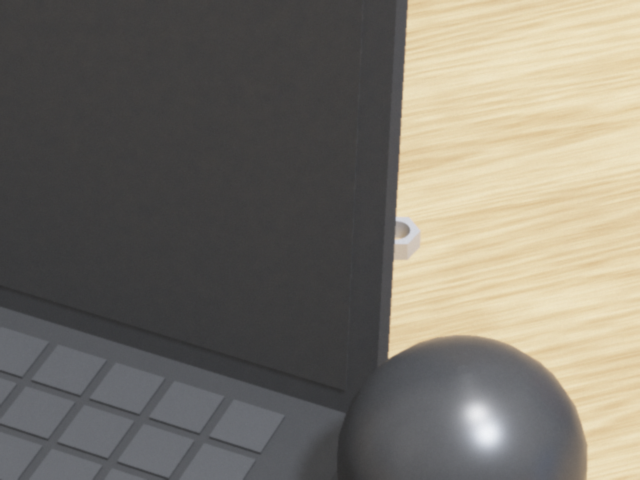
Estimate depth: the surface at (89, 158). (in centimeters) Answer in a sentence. In this image, the depth of the surface at (89, 158) is roughly 74.7 cm.
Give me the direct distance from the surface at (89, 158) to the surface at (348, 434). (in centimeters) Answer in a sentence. The 3D distance between the surface at (89, 158) and the surface at (348, 434) comes to 11.3 cm.
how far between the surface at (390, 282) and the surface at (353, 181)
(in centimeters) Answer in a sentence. Taking depth into account, the surface at (390, 282) and the surface at (353, 181) are 3.6 cm apart.
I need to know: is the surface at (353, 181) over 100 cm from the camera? No
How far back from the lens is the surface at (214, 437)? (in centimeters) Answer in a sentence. The scene depth at the surface at (214, 437) is 74.9 cm.
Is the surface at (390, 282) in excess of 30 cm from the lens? Yes
